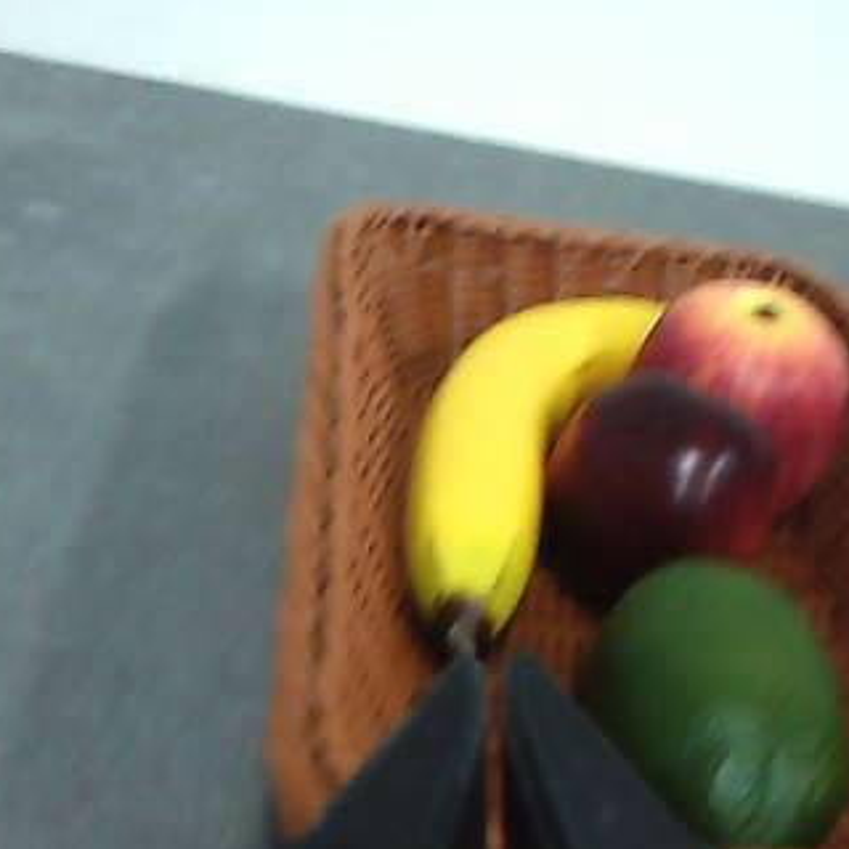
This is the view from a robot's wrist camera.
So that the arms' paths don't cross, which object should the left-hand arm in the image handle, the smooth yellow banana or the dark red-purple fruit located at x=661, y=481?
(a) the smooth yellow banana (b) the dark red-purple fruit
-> a
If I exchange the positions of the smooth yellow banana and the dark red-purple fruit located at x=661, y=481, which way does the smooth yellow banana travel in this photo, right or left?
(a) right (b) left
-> a
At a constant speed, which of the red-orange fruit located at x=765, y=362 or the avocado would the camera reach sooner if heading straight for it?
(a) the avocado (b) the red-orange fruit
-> a
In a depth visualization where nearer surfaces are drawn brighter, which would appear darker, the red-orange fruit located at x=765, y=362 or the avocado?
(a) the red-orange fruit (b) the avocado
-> a
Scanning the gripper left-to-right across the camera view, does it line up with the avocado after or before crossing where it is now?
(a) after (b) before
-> a
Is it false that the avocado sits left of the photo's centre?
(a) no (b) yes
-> b
